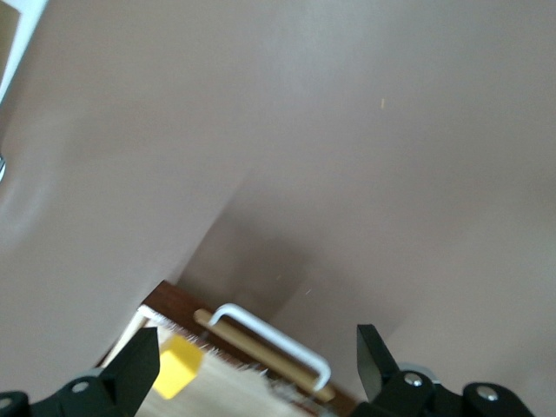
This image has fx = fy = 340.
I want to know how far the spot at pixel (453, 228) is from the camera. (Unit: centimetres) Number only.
52.1
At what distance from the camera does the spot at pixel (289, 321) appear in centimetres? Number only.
56.4
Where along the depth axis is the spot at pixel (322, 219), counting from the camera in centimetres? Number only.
52.7
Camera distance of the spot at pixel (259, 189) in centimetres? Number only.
52.2
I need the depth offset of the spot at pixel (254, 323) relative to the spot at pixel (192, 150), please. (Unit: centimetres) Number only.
-9.9
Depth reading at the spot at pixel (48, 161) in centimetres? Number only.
52.4
